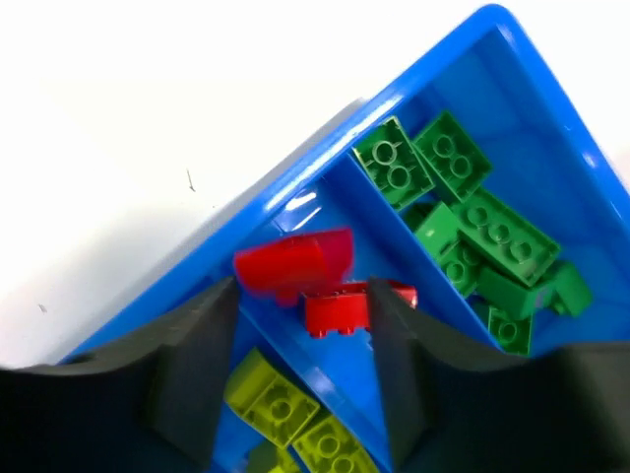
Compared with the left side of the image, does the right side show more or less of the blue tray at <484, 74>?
More
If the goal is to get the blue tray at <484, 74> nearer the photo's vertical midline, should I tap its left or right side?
Right
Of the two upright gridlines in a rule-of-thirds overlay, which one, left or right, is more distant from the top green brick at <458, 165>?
Left
